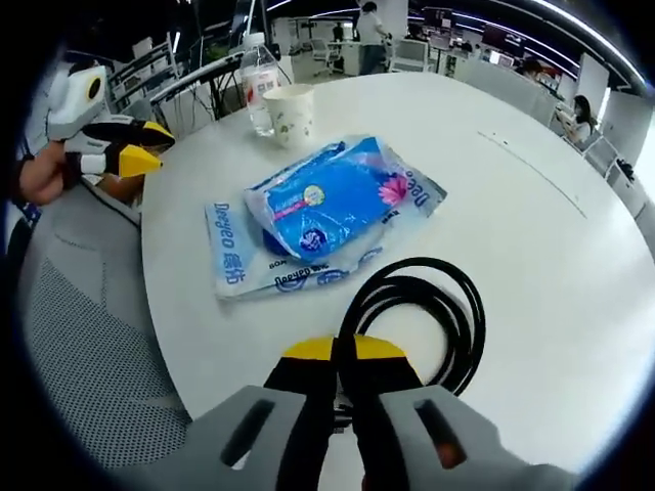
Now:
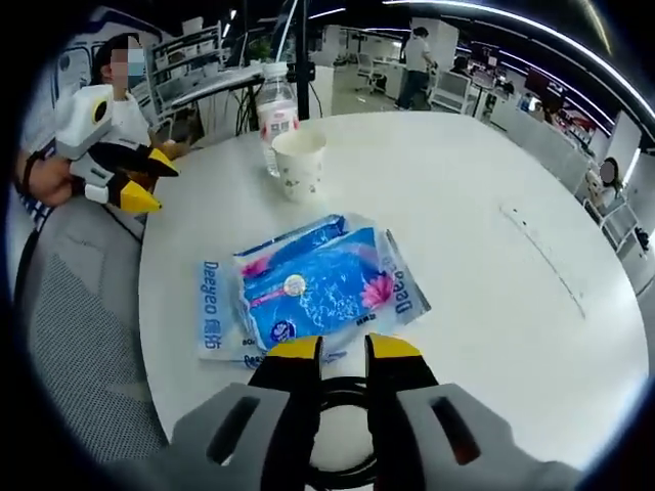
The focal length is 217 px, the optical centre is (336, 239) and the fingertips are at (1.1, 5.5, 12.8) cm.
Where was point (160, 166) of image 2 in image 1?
[154, 135]
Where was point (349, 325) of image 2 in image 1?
[375, 225]
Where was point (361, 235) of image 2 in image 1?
[366, 145]
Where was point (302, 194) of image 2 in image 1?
[297, 139]
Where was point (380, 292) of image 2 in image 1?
[396, 190]
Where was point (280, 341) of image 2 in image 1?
[312, 250]
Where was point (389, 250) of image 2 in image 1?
[394, 158]
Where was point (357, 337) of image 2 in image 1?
[386, 233]
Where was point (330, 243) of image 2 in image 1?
[338, 156]
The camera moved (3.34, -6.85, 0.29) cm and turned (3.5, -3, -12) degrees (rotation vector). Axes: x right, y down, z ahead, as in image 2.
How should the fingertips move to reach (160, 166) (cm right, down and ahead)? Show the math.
Same point in image 1: (154, 135)
Lens distortion: too large to triangulate
Estimated depth ≈ 18.1 cm
Right of the camera ≈ -20.9 cm
Down from the camera ≈ -8.7 cm
From the fingertips = (right, down, depth) - fingertips = (-20.9, -8.7, 18.1) - (1.1, 5.5, 12.8) = (-22.0, -14.2, 5.3) cm
Is that point where the fingertips would close? no
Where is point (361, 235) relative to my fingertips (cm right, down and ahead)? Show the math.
Same point in image 1: (366, 145)
Lens distortion: too large to triangulate
Estimated depth ≈ 20.1 cm
Right of the camera = (x - centre x) * depth / focal length = (361 - 336) * 20.1 / 217 = 2.3 cm
Down from the camera = (y - centre y) * depth / focal length = (235 - 239) * 20.1 / 217 = -0.4 cm
From the fingertips = (right, down, depth) - fingertips = (2.3, -0.4, 20.1) - (1.1, 5.5, 12.8) = (1.2, -5.9, 7.3) cm
Is that point where the fingertips would close? no
